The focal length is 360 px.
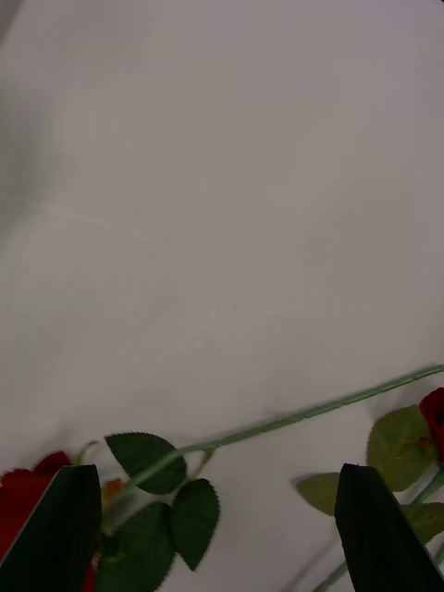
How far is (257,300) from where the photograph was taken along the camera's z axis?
263mm

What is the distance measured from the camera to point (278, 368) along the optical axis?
0.266 meters

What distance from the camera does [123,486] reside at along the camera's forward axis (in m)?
0.242

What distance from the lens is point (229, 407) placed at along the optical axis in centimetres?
25.8

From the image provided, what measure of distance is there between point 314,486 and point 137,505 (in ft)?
0.421

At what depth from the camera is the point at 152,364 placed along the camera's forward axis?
24.8 centimetres

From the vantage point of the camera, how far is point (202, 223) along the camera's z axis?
256mm

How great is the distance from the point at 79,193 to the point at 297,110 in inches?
6.73

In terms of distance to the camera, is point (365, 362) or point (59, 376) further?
point (365, 362)

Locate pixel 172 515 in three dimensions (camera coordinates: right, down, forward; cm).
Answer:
(-3.1, 14.2, 23.3)

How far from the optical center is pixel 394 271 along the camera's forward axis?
28.6 cm

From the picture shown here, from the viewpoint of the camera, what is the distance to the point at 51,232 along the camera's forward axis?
0.773 feet

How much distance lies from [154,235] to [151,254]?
1.4 cm

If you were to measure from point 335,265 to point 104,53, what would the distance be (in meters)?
0.221

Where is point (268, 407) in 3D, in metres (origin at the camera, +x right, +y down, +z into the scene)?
(0.035, 0.081, 0.264)

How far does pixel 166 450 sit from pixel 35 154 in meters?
0.216

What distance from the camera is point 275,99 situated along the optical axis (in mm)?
268

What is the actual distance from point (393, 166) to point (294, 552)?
30.8 centimetres

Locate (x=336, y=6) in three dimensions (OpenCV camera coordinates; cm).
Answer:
(9.0, -22.7, 27.9)
